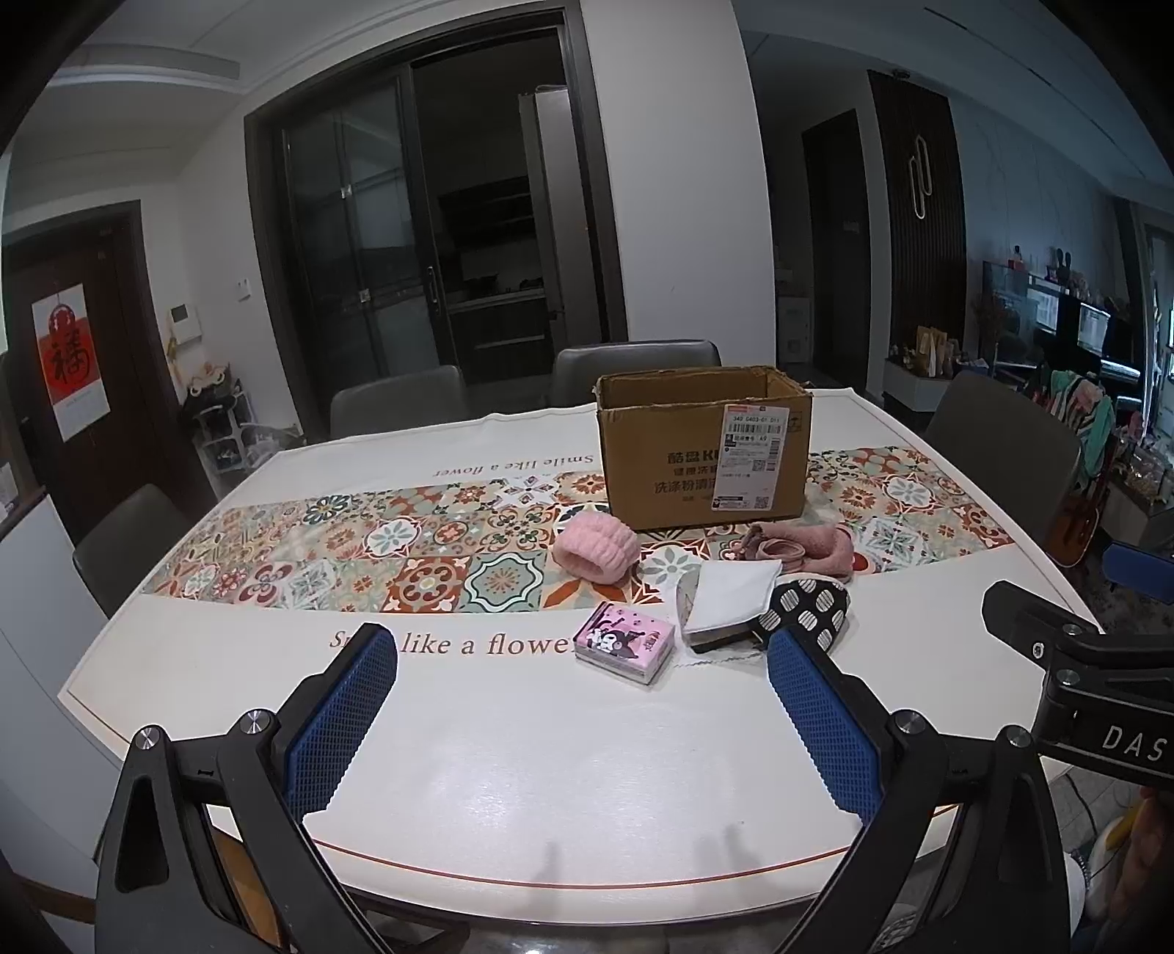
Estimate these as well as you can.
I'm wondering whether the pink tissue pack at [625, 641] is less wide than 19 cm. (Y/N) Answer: Y.
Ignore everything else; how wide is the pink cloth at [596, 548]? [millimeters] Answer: Approximately 75 mm.
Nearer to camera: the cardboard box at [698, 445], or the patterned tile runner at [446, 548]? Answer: The cardboard box.
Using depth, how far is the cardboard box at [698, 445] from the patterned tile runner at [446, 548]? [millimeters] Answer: Approximately 326 mm.
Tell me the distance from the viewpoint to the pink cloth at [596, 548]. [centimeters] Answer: Approximately 42.8 cm.
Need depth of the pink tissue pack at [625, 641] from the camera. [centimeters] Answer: Approximately 35.4 cm.
